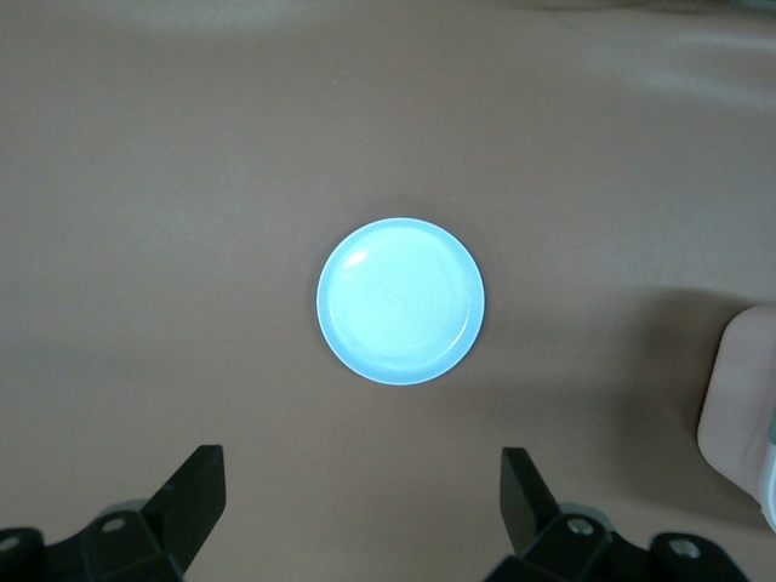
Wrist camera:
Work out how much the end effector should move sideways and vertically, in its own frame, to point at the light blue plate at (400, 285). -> right 0.8 in; up 1.6 in
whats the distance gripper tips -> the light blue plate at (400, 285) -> approximately 14.8 in
